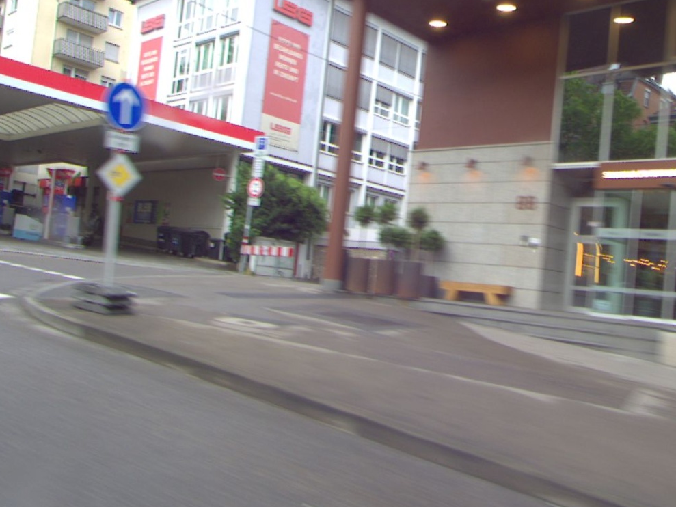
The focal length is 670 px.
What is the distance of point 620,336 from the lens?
33.8 ft

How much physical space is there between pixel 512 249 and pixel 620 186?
2.91m

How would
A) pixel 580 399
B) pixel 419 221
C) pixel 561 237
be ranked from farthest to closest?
1. pixel 561 237
2. pixel 419 221
3. pixel 580 399

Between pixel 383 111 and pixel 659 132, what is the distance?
3190cm

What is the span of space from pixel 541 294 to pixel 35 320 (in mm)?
9879

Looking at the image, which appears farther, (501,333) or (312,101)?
(312,101)

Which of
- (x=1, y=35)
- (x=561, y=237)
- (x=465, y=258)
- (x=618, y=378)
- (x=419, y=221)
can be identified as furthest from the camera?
(x=1, y=35)

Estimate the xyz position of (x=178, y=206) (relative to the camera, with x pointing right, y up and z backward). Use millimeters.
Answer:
(-8813, 2557, -39208)

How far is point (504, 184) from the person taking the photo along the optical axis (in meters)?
15.3

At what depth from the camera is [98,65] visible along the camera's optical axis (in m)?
56.1

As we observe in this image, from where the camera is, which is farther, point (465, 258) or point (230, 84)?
point (230, 84)

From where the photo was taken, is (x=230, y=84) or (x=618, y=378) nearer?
(x=618, y=378)

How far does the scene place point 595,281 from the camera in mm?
13207

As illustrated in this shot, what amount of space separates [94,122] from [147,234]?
30.4 ft

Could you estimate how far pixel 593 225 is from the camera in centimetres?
1480

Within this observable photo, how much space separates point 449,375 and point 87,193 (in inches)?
1682

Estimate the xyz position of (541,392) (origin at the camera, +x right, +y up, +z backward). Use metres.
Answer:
(2.17, -1.42, -6.99)

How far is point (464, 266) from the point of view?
15.9 metres

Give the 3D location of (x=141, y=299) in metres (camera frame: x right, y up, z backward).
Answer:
(-3.07, -0.70, -11.08)

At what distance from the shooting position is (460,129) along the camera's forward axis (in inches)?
648

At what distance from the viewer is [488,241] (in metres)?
15.4

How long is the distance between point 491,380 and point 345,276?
7.82 metres

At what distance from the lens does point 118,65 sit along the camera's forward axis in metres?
58.6
